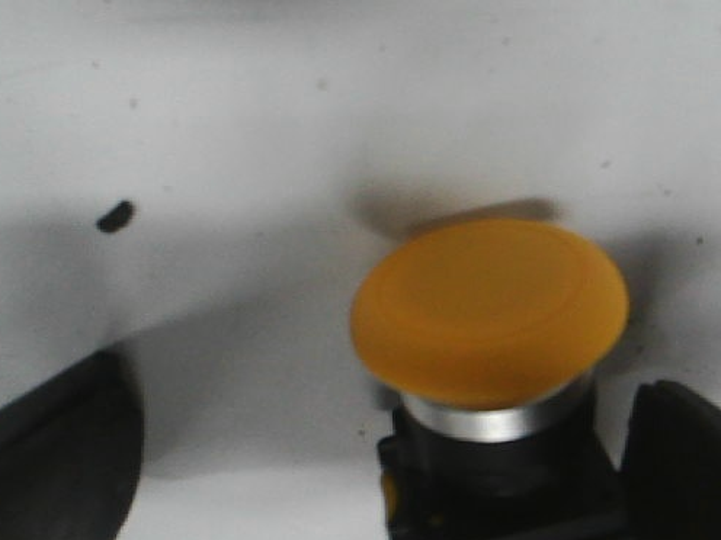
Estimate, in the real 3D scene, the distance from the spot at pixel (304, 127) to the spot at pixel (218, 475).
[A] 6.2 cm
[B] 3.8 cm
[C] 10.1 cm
[A] 6.2 cm
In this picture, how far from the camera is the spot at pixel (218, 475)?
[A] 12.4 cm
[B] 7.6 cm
[A] 12.4 cm
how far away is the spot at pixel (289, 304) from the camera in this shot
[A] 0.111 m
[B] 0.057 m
[A] 0.111 m
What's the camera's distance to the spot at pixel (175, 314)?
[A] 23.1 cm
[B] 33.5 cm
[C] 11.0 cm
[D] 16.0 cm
[C] 11.0 cm
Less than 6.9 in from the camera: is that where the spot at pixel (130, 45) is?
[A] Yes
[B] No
[A] Yes
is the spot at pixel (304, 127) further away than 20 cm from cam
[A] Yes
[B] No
[B] No
